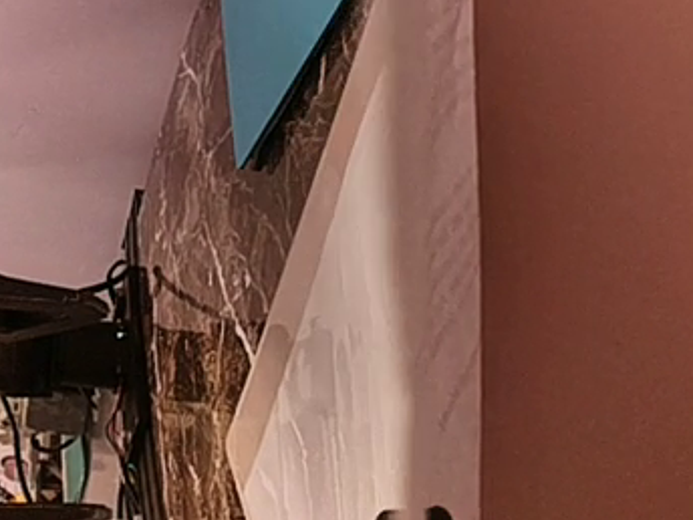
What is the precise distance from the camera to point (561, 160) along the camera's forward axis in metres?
0.141

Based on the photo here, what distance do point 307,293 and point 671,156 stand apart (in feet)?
0.537

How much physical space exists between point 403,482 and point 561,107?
0.107 meters

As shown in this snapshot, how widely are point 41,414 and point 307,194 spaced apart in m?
0.753

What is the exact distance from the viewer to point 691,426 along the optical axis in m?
0.103

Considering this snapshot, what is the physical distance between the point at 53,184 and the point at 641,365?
712 mm

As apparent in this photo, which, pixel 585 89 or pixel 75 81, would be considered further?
pixel 75 81

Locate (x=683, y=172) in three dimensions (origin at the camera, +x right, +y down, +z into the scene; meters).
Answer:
(0.059, -0.015, 0.110)

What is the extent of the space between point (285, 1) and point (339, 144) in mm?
104

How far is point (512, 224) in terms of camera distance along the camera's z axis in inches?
6.06

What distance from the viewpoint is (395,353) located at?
194 mm

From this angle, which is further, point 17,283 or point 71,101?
point 71,101

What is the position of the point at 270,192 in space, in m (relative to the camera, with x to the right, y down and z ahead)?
(-0.035, -0.030, 0.313)

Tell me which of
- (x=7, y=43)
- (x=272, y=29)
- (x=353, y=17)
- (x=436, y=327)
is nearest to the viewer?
(x=436, y=327)

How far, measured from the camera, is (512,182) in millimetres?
155

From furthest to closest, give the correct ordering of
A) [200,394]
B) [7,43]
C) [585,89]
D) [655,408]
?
[7,43], [200,394], [585,89], [655,408]

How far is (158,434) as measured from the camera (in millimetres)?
492

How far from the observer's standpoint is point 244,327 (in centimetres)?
32.6

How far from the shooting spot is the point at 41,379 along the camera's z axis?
1.782ft

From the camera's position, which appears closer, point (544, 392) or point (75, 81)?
point (544, 392)

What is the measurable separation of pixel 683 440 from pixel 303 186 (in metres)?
0.198

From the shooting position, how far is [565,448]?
0.130 m

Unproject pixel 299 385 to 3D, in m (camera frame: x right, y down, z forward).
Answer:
(-0.018, 0.047, 0.254)
